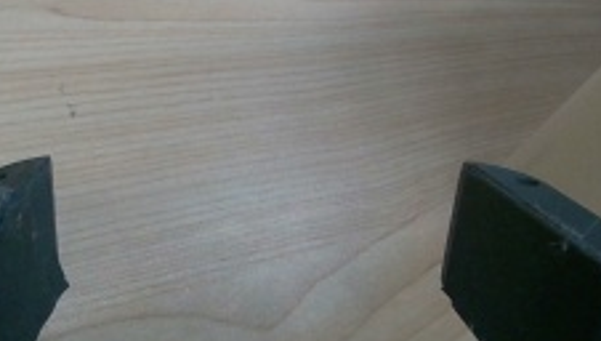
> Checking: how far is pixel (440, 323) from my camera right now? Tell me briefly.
Maybe 15.5 cm.
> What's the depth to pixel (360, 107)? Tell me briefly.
Maybe 19.2 cm.
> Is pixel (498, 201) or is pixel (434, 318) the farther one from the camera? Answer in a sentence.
I'd go with pixel (434, 318).
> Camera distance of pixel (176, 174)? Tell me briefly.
15.0 cm.
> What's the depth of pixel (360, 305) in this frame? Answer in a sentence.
I'd estimate 14.8 cm.
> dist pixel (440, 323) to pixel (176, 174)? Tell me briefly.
Close to 7.8 cm.
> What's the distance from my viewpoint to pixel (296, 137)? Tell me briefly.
17.4 cm or so.
